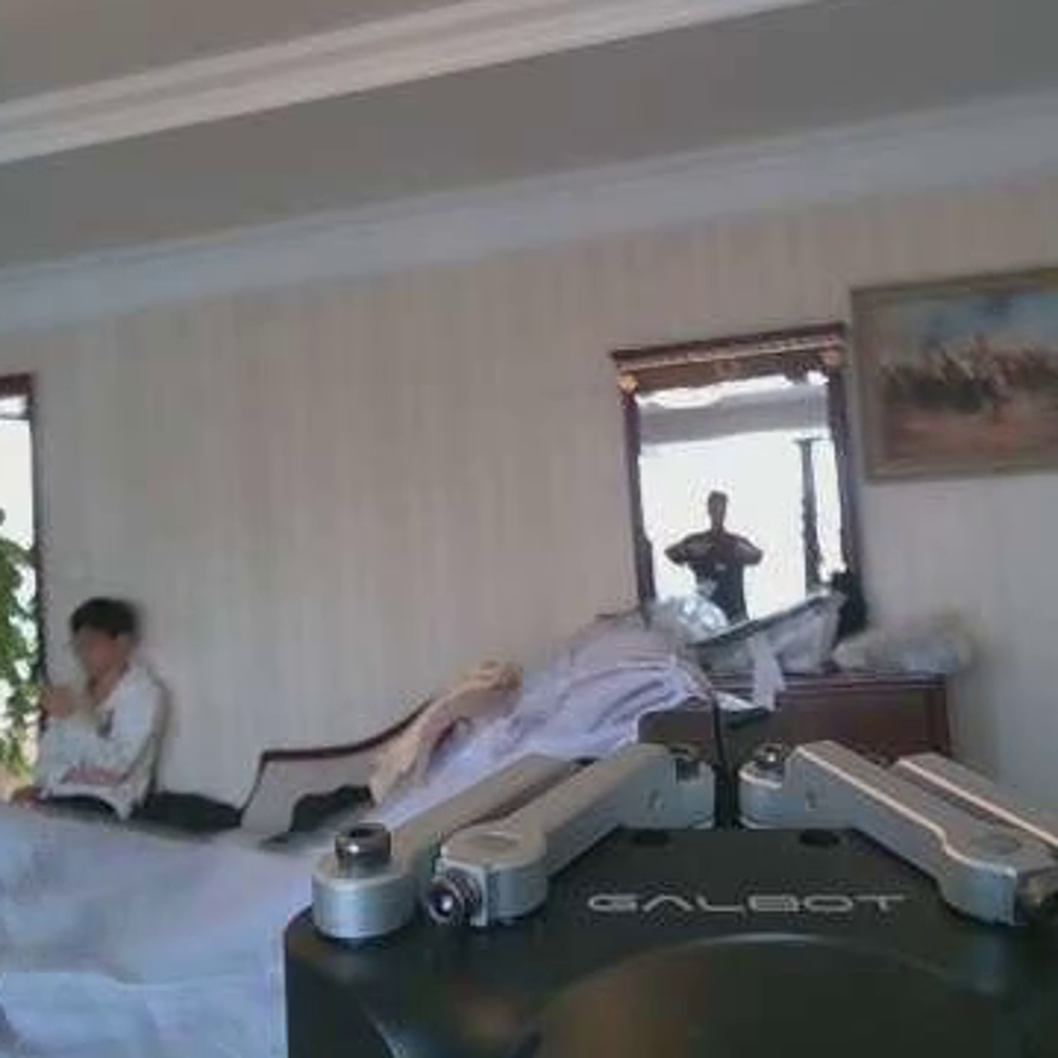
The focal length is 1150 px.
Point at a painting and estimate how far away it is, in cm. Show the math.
Pixel: (994, 365)
Edge pixels: (985, 276), (1005, 474)
Size in pixels = sqrt((1005 - 985)**2 + (474 - 276)**2) = 199 px
Physical size ~ 60.8 cm
Depth = focal length * physical size / size in pixels = 1150 * 60.8 / 199 = 351.4 cm
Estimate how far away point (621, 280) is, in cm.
382.3
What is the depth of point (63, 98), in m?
3.18
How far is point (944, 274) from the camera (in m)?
3.54
